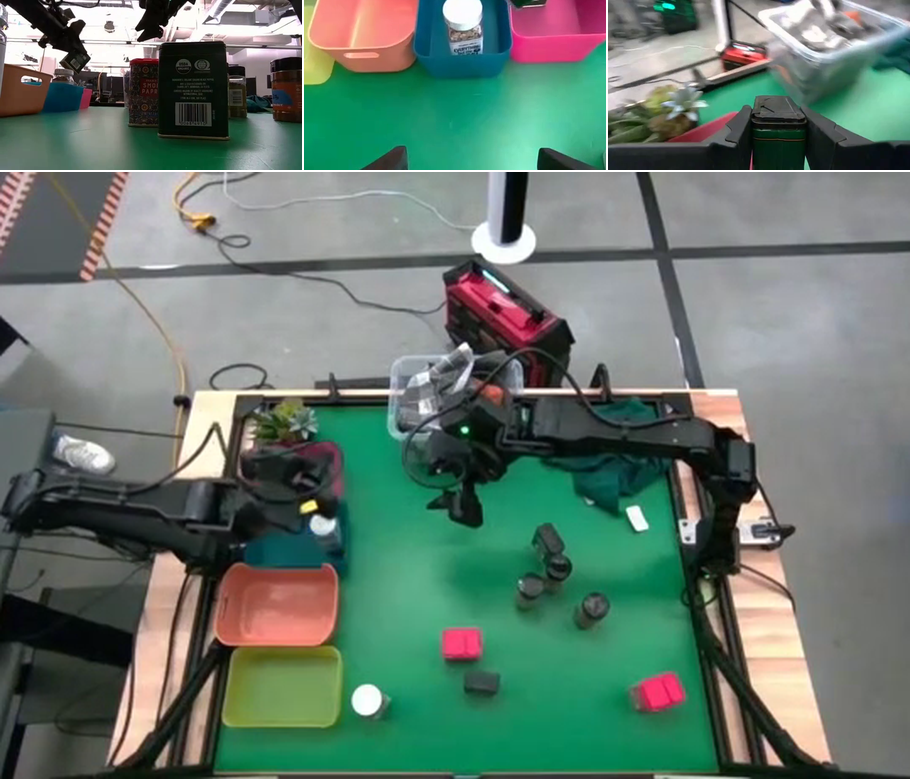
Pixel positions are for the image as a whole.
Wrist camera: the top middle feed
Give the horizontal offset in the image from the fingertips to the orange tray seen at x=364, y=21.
To line the gripper up with the orange tray seen at x=364, y=21, it needs to move 6.3 inches left.
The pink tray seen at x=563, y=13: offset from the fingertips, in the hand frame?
Using the gripper's own axes, the move from the fingertips to the pink tray seen at x=563, y=13 is 6.8 inches right, 2.7 inches up and 13.3 inches forward.
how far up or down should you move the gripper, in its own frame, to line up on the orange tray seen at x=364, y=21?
Viewed through the wrist-mounted camera, the orange tray seen at x=364, y=21 is displaced vertically from the gripper's boresight by 2.2 inches up.
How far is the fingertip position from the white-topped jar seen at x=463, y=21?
The gap between the jaw tips and the white-topped jar seen at x=463, y=21 is about 8.2 inches.
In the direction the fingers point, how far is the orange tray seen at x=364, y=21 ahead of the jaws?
The forward offset of the orange tray seen at x=364, y=21 from the gripper's fingertips along the approach axis is 14.4 inches.
